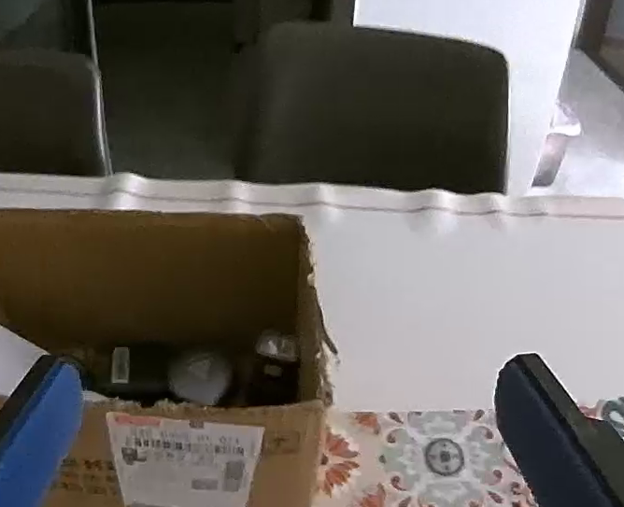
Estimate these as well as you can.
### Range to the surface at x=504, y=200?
65.8 cm

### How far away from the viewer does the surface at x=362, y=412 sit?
43.5 cm

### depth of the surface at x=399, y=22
135.1 cm

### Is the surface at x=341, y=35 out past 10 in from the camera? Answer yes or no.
yes

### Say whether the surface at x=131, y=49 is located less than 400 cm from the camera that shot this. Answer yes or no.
yes

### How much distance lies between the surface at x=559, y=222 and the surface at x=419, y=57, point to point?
30.4 cm

